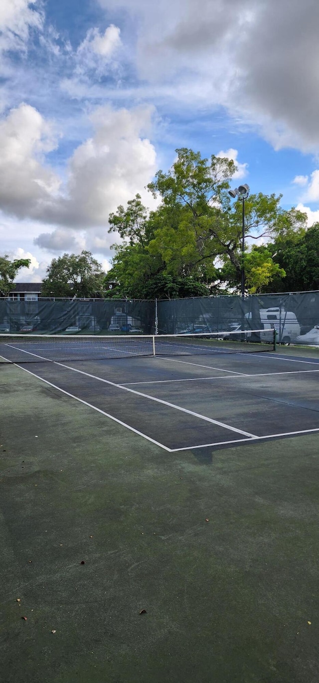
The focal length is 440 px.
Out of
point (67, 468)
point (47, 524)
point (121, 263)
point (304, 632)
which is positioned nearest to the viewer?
point (304, 632)

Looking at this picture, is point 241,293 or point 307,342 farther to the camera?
point 241,293

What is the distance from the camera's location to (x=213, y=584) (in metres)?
3.07

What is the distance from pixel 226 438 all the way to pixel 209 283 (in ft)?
116

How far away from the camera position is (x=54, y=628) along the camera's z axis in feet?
8.73

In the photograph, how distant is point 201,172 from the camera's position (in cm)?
3588

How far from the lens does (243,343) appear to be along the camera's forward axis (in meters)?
26.0

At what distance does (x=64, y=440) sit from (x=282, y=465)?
10.0ft

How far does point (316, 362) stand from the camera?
653 inches

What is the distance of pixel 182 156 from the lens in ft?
119

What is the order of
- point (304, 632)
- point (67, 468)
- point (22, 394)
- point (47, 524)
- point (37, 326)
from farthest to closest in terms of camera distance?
point (37, 326) → point (22, 394) → point (67, 468) → point (47, 524) → point (304, 632)

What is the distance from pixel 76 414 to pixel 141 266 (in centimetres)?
3241

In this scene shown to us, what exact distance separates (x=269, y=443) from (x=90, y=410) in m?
3.60

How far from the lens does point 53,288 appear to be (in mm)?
51125

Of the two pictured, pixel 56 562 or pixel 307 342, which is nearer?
pixel 56 562

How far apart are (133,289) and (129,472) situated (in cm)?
3593

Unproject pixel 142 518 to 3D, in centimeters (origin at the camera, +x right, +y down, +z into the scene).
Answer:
(-15, 161, 402)

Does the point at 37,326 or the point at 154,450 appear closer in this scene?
the point at 154,450

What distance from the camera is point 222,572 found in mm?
3207

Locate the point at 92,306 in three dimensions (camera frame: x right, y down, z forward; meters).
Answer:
(-4.45, -2.30, 29.31)

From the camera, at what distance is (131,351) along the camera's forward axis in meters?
21.9

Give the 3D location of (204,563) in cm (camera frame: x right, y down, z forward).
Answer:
(34, 167, 331)

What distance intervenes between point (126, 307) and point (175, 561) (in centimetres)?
2823
